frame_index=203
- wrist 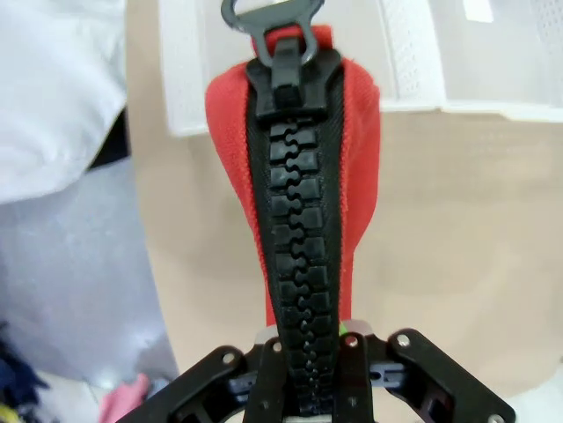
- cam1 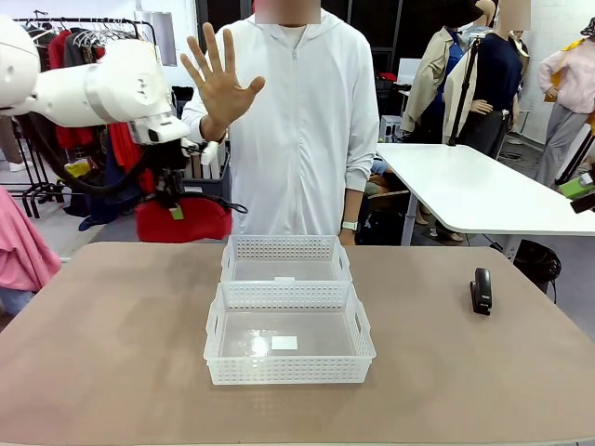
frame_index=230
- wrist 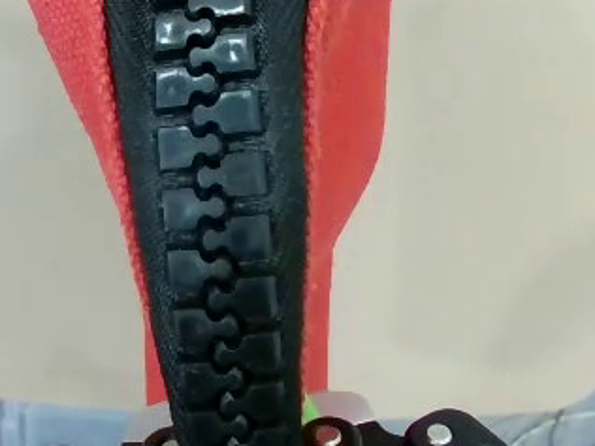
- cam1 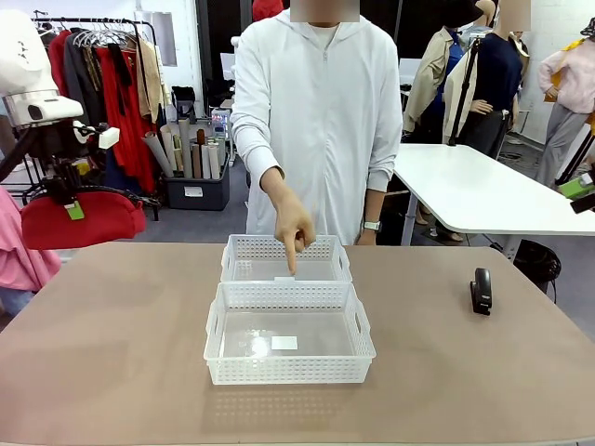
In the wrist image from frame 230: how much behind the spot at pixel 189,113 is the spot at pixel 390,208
Roughly 12.4 inches.
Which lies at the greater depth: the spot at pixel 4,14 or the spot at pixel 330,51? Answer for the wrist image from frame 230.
I think the spot at pixel 4,14.
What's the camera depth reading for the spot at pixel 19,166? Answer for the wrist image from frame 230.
Somewhere near 13.3 inches.
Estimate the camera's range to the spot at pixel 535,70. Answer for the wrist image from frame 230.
15.3 inches or so.
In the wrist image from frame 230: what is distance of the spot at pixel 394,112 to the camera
It's 14.8 inches away.
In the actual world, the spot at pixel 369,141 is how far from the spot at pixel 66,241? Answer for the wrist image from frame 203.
About 66.8 inches, straight-line.
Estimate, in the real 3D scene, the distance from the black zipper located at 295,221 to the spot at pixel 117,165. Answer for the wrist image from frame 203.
Roughly 55.1 inches in a straight line.
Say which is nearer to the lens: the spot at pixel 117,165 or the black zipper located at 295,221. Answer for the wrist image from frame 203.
Looks like the black zipper located at 295,221.
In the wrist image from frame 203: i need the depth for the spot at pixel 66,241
Close to 53.6 inches.
